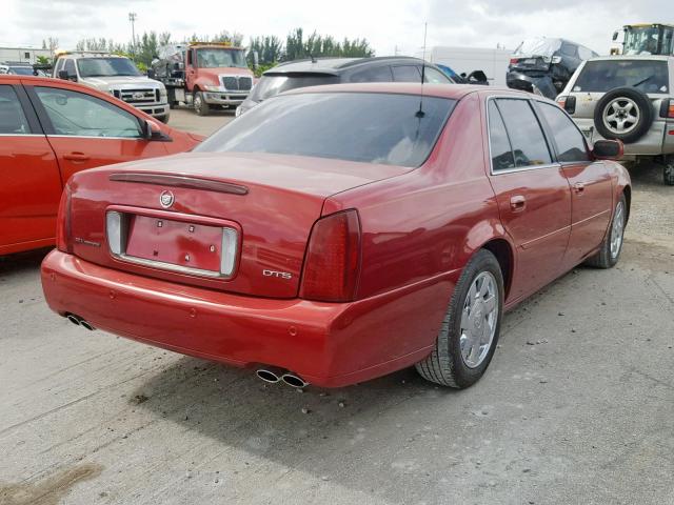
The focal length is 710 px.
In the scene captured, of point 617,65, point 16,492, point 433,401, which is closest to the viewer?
point 16,492

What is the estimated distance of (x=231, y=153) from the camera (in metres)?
3.64

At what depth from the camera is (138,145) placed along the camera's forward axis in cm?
640

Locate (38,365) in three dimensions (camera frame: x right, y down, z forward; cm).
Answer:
(-162, 62, 387)

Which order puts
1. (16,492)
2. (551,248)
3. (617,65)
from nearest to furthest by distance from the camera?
(16,492)
(551,248)
(617,65)

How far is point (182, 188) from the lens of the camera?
116 inches

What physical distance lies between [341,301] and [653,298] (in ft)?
11.5

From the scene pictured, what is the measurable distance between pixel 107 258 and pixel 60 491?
3.36ft

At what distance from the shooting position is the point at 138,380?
368 cm

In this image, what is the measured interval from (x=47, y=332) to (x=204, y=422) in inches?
66.1

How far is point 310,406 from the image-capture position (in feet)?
11.2

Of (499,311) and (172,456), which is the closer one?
(172,456)

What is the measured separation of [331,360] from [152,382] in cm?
138

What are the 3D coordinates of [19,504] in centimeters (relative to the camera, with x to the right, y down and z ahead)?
(-116, 92, 259)

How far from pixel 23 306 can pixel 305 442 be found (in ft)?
9.08

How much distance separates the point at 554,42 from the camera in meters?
22.9

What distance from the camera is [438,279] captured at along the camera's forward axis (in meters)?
3.14

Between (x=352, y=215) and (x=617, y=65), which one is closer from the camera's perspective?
(x=352, y=215)

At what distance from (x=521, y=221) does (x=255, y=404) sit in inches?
68.7

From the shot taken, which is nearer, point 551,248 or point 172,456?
point 172,456

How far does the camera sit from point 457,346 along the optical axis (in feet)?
11.1

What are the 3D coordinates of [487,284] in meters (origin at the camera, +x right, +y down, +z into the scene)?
(0.77, 0.16, 3.65)

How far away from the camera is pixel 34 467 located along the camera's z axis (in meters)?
2.83
